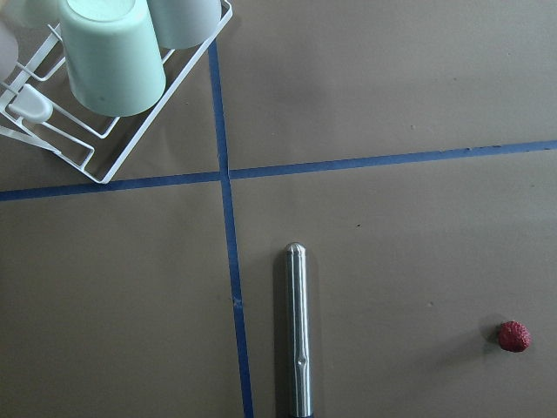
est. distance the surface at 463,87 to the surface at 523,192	0.132 m
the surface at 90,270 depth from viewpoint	0.412 m
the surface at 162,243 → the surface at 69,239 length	0.093 m
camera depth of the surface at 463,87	0.439 m
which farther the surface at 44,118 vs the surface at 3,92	the surface at 3,92
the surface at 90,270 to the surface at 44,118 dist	0.195 m
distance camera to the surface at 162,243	0.417 m
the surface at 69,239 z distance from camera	0.411 m
